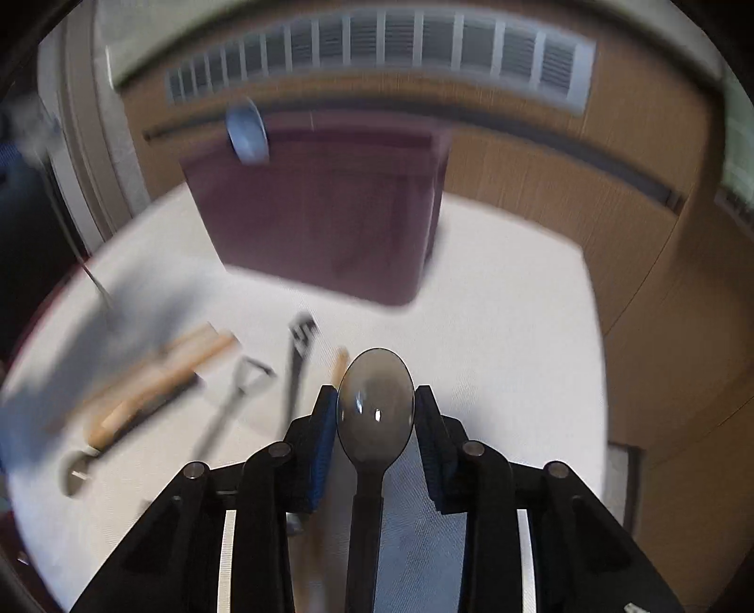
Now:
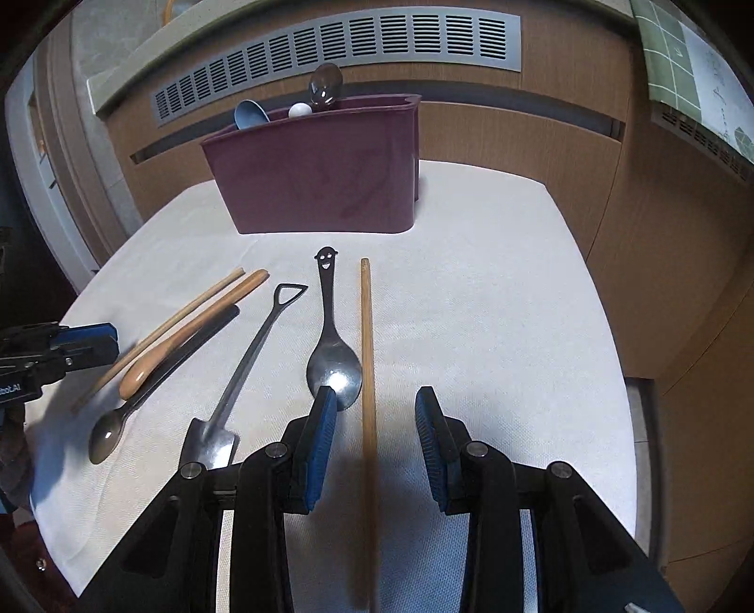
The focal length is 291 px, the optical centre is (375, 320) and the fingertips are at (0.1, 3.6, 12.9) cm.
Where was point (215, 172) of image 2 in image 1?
[195, 196]
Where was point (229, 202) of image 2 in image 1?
[210, 229]
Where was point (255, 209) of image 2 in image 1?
[238, 241]
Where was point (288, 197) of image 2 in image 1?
[277, 235]
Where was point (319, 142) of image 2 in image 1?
[318, 184]
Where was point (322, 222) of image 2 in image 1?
[312, 272]
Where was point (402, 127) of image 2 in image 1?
[418, 186]
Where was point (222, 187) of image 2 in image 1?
[203, 212]
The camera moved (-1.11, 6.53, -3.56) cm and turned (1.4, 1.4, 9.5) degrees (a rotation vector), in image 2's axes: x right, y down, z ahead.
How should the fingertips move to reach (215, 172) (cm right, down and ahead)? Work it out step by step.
In image 1: (195, 196)
Lens distortion: too large to triangulate
Estimated depth ~ 20.5 cm
Right of the camera ~ -14.2 cm
Down from the camera ~ -13.1 cm
Offset = (right, down, depth) - fingertips = (-14.2, -13.1, 20.5) - (0.1, 3.6, 12.9) = (-14.3, -16.7, 7.6) cm
Would closing now pinch that exact spot? no
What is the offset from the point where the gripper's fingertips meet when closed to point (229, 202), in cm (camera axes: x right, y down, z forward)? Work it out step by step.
In image 1: (210, 229)
Lens distortion: too large to triangulate
Estimated depth ~ 23.0 cm
Right of the camera ~ -13.6 cm
Down from the camera ~ -11.0 cm
Offset = (right, down, depth) - fingertips = (-13.6, -11.0, 23.0) - (0.1, 3.6, 12.9) = (-13.7, -14.6, 10.1) cm
Would closing now pinch that exact spot? no
